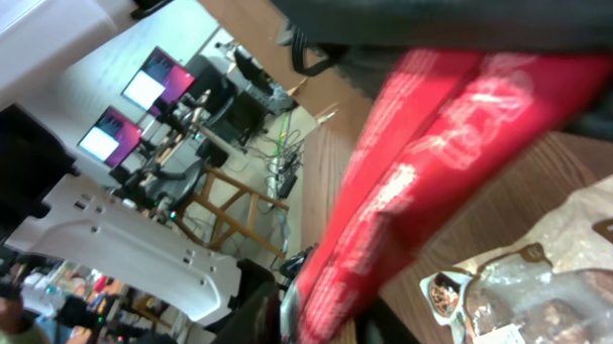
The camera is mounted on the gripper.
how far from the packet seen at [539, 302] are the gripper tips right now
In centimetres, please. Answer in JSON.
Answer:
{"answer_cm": 27.6}
